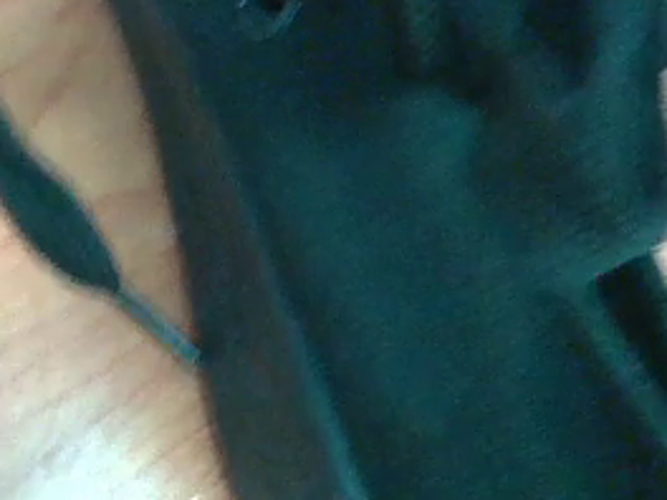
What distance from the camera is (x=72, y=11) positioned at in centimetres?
15.9

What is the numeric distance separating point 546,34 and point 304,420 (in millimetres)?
60

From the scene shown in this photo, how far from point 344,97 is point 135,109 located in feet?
0.16

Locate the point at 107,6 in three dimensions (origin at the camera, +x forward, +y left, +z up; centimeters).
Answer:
(16.3, 3.8, 4.1)

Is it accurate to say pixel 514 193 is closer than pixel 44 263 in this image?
Yes

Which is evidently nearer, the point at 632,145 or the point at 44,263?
the point at 632,145

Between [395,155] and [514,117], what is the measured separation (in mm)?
15

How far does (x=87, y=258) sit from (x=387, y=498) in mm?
57

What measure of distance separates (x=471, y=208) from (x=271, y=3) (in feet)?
0.12

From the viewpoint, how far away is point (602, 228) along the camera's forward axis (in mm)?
118

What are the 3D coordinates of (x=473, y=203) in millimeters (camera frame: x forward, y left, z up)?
(127, -17, 6)

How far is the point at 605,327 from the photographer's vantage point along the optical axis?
0.12 metres

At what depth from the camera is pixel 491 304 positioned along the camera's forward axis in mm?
127

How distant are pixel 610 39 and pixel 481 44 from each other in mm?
15

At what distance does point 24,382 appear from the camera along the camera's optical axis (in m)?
0.14

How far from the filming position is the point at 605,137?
0.383ft

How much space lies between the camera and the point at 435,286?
0.13 metres

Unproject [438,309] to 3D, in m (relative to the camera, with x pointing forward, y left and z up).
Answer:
(0.129, -0.013, -0.008)

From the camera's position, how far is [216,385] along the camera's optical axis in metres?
0.15

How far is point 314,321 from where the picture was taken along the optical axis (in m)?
0.13
